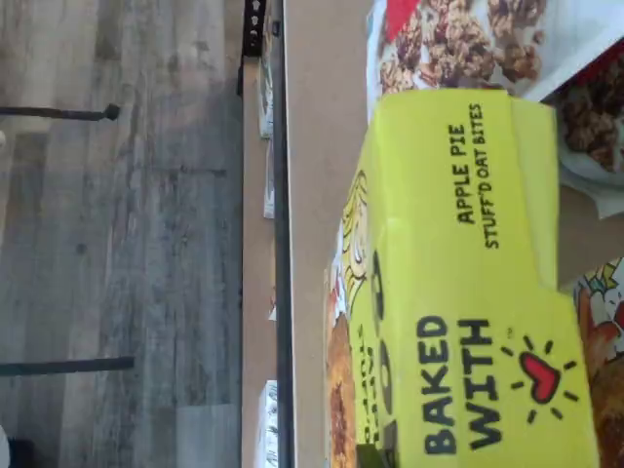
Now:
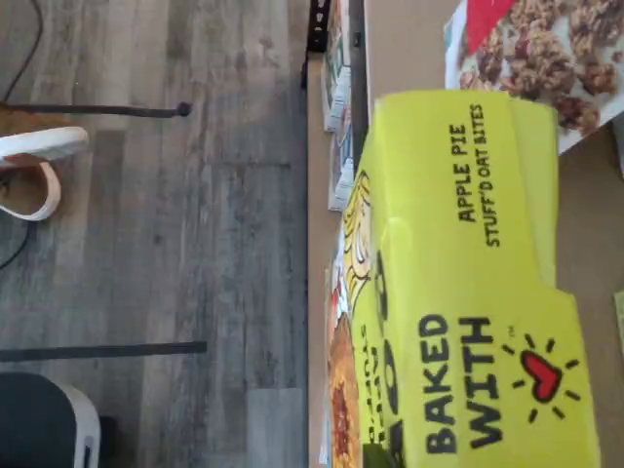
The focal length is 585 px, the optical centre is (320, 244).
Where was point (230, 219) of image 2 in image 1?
[161, 227]
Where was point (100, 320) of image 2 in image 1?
[17, 335]
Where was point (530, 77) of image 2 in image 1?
[449, 63]
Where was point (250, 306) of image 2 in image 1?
[181, 319]
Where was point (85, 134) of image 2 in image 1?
[3, 137]
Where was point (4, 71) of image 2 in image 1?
out of view
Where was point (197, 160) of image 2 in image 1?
[126, 165]
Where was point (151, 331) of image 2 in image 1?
[73, 346]
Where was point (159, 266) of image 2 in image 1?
[83, 277]
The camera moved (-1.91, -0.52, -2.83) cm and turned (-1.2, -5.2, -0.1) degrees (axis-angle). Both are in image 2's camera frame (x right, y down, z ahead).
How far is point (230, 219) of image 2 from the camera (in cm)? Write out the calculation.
Match in image 1: (161, 227)
Lens distortion: small
With the camera's turn undone = (161, 227) rotated by (1.2, 5.2, 0.1) degrees = (217, 215)
Disparity in x = 217 - 230 = -13 px
Pixels from centre = 217 - 320 = -103 px
Depth = (focal length * move right - pixels from centre * move ahead) / disparity = (585 * (-1.91) - (-103) * (-2.83)) / (-13) = (-1117.35 - 291.49) / (-13) = -1408.84 / (-13) = 108.4 cm
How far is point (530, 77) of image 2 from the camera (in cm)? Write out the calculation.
Match in image 1: (449, 63)
Lens distortion: small
With the camera's turn undone = (449, 63) rotated by (1.2, 5.2, 0.1) degrees = (507, 45)
Disparity in y = 45 - 77 = -32 px
Pixels from centre = 45 - 244 = -199 px
Depth = (focal length * move down - pixels from centre * move ahead) / disparity = (585 * (-0.52) - (-199) * (-2.83)) / (-32) = (-304.2 - 563.17) / (-32) = -867.37 / (-32) = 27.1 cm
